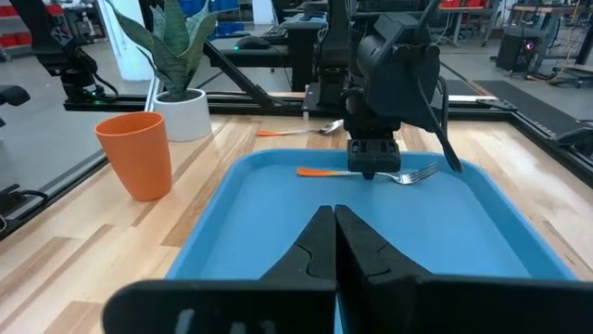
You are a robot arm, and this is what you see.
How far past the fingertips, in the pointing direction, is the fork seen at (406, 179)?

Around 12.0 inches forward.

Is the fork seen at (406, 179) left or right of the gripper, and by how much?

From here, 5.6 inches to the right.

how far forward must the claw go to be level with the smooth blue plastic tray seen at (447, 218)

The smooth blue plastic tray seen at (447, 218): 8.7 inches.

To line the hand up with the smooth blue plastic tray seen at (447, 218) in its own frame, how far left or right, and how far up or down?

The alignment correction needed for the smooth blue plastic tray seen at (447, 218) in the gripper's own frame is 6.6 inches to the right and 4.9 inches down.

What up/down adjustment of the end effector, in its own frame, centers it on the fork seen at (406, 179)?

The up/down move of the end effector in its own frame that lines it up with the fork seen at (406, 179) is 4.2 inches down.

